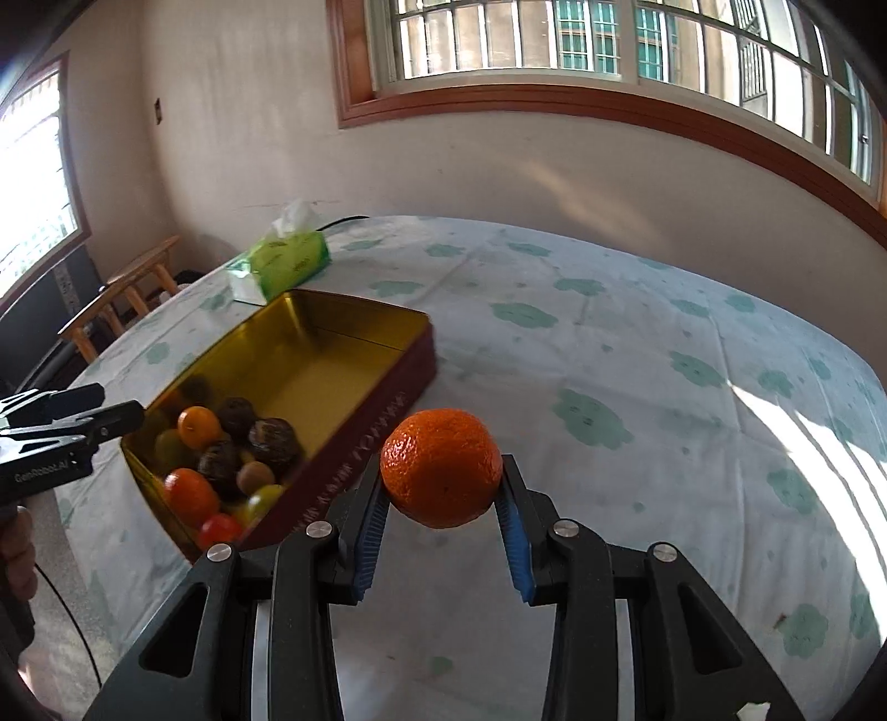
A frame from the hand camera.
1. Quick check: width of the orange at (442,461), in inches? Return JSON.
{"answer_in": 1.4}
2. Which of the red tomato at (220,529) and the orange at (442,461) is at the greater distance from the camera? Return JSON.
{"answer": "red tomato"}
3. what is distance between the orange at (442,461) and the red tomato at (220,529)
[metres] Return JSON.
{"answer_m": 0.159}
